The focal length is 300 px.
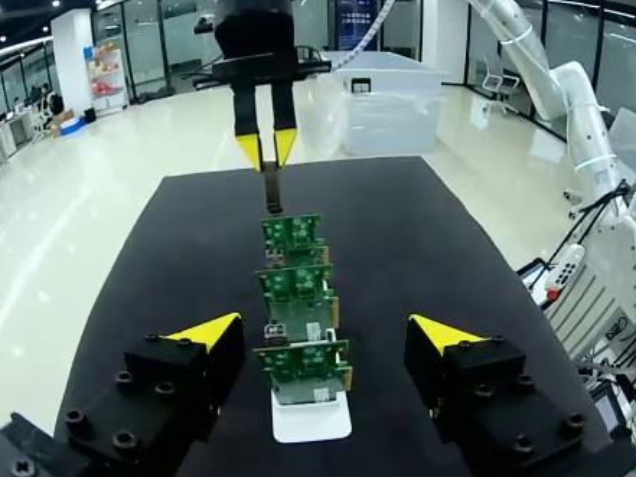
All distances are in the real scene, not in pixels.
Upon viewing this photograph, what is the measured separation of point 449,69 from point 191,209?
5.51m

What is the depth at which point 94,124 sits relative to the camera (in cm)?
433.1

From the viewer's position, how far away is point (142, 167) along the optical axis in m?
2.64

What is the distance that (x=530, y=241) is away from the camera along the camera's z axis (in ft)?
5.27

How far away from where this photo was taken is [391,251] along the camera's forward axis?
0.49 meters

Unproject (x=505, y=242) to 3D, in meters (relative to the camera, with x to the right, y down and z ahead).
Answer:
(1.149, 0.053, 1.617)

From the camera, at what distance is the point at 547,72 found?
1.574 feet

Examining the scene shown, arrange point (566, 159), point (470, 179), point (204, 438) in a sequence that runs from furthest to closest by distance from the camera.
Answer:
point (566, 159) → point (470, 179) → point (204, 438)

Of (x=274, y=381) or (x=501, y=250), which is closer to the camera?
(x=274, y=381)

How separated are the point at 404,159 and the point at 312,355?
26.34 inches

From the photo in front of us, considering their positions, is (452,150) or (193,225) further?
(452,150)

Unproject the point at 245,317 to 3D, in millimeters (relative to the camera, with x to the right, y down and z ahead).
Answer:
(-98, 109, 397)

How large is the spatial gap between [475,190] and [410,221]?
187.8 centimetres

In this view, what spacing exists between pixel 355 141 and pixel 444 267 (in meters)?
2.06

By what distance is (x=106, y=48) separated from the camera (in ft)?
12.69

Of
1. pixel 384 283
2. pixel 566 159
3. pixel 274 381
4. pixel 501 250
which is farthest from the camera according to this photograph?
pixel 566 159

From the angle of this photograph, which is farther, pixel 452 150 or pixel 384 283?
pixel 452 150

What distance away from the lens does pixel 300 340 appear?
12.60 inches

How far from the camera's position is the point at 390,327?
0.38 m

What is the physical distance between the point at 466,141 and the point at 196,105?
4021 mm

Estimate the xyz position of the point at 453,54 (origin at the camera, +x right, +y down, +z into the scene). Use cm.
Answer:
(241.2, -325.1, 428.6)

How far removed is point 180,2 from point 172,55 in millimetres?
1065

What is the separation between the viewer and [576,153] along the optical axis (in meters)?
0.51
